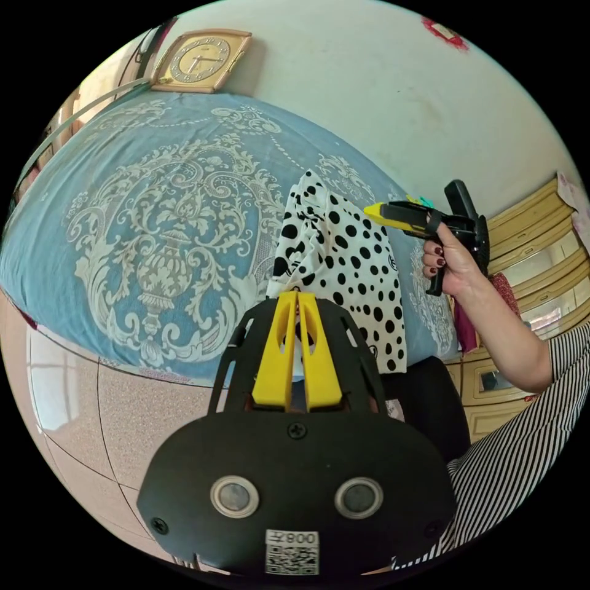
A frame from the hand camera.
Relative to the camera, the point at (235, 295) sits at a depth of 259 mm.
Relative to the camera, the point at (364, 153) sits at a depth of 866 mm.
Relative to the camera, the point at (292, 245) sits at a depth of 323 mm.
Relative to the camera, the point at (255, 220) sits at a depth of 323 mm.
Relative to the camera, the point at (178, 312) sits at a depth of 210 mm.
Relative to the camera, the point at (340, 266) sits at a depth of 356 mm.
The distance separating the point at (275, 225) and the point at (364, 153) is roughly 1105 mm.
